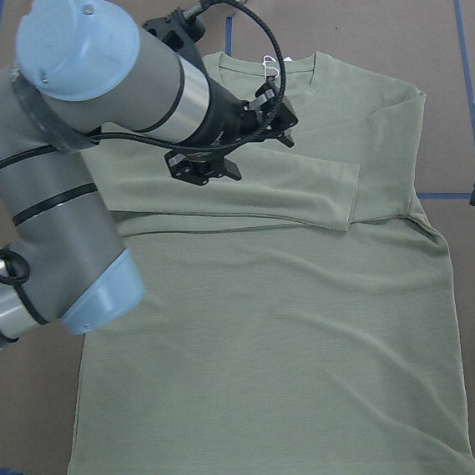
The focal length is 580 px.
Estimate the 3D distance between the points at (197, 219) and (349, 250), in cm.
23.1
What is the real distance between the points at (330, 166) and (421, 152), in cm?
15.4
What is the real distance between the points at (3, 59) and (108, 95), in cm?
66.9
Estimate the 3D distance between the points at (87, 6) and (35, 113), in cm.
9.2
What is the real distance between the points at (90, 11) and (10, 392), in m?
0.568
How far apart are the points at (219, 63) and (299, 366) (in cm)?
51.9
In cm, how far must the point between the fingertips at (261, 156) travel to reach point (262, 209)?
20.2
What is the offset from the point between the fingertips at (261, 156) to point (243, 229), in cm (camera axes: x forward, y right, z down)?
18.6, -2.1, 7.5
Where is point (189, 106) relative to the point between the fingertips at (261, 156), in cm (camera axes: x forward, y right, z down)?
-19.8, -6.7, -0.5
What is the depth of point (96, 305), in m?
0.474
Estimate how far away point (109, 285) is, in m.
0.477
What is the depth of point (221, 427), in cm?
77.6
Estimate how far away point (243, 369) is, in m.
0.800
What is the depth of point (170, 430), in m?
0.772
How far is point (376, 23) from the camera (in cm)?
102.4
